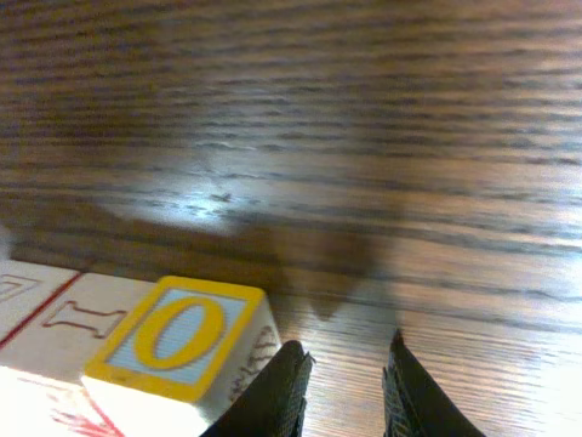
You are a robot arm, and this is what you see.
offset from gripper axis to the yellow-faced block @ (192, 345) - left 3.1 cm, then up 1.2 cm
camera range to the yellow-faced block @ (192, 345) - 8.2 cm
